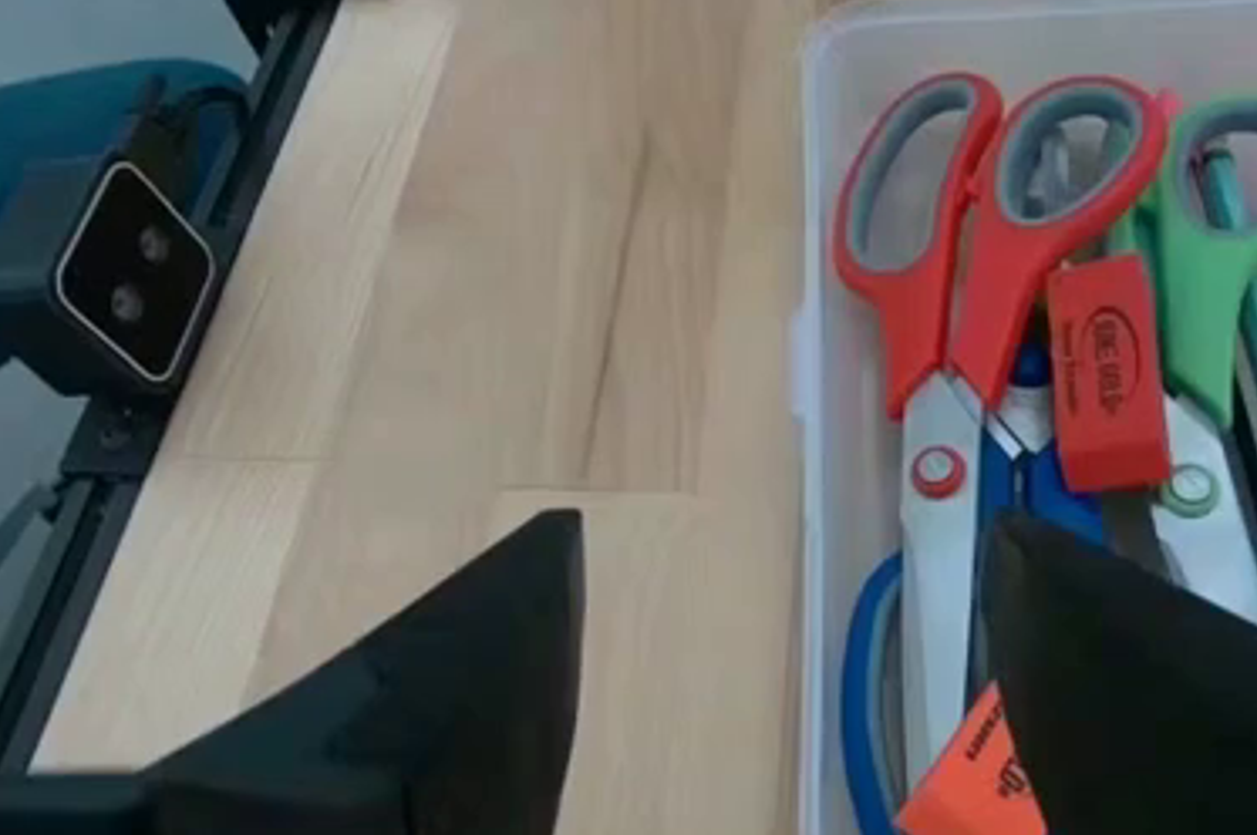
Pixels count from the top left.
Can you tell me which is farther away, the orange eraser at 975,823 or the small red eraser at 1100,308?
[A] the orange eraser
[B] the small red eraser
B
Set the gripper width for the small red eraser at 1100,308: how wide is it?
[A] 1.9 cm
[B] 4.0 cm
A
